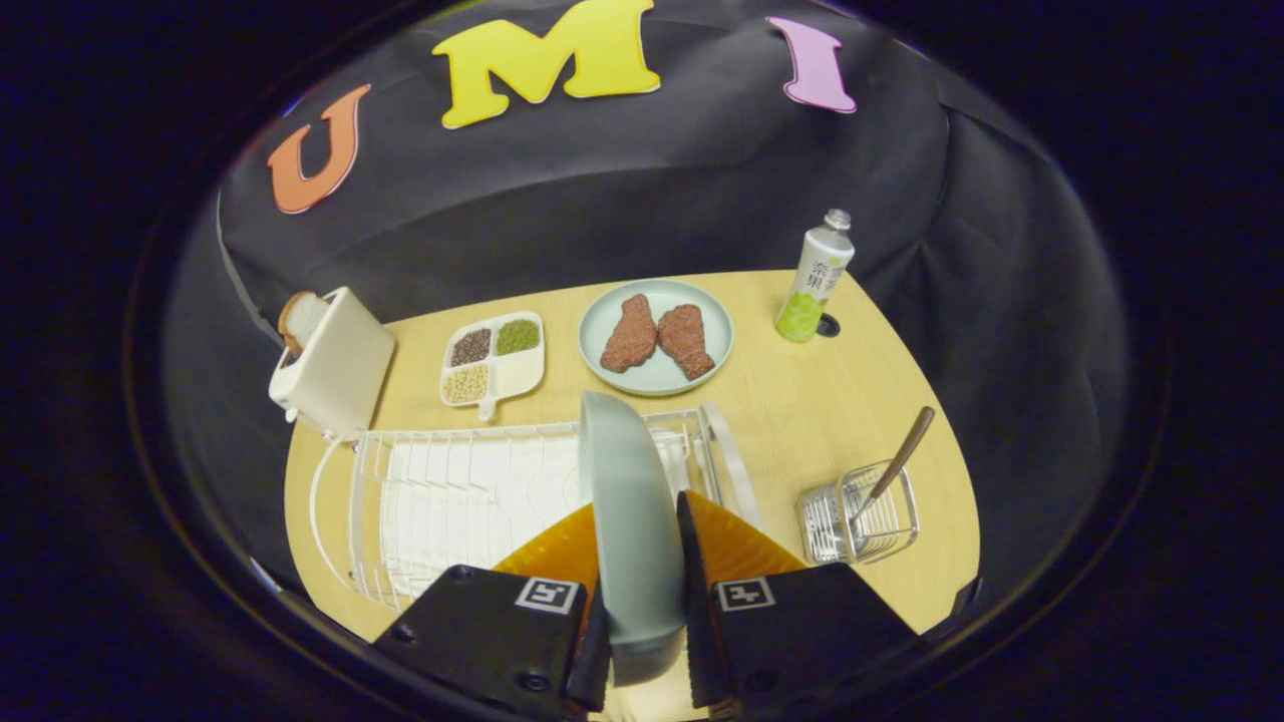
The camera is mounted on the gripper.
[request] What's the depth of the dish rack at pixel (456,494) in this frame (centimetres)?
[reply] 30 centimetres
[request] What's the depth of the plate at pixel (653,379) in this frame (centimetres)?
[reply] 41 centimetres
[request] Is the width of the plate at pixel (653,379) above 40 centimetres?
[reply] No
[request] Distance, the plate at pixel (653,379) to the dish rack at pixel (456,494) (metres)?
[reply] 0.30 metres
